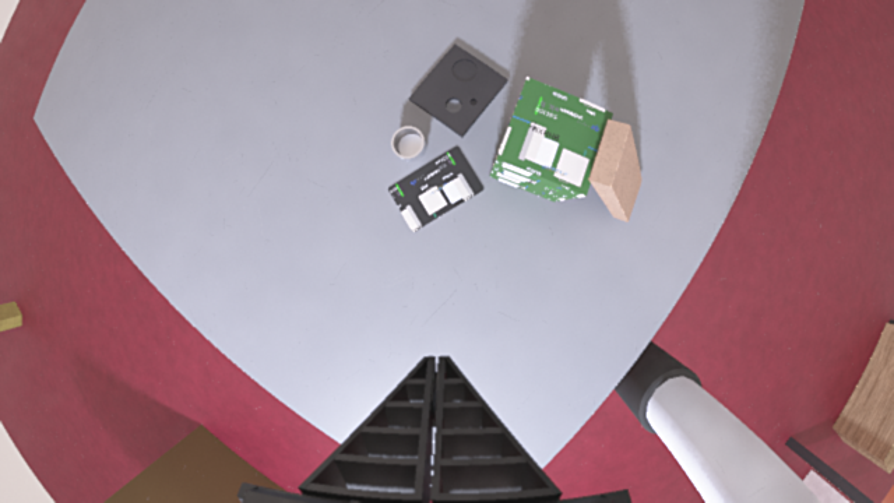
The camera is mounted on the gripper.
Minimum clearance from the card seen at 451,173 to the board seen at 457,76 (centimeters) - 0.9 cm
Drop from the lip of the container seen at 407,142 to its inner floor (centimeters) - 2.3 cm
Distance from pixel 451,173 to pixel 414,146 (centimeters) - 4.8 cm
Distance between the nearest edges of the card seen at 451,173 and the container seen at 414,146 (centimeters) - 0.8 cm
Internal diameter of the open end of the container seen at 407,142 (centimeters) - 2.8 cm
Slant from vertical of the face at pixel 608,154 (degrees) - 59 deg
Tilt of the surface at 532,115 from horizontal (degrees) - 0 deg
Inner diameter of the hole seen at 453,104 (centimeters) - 1.7 cm
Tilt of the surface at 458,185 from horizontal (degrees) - 0 deg
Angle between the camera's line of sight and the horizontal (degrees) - 83 deg
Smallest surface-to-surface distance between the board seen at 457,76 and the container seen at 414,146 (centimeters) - 2.3 cm
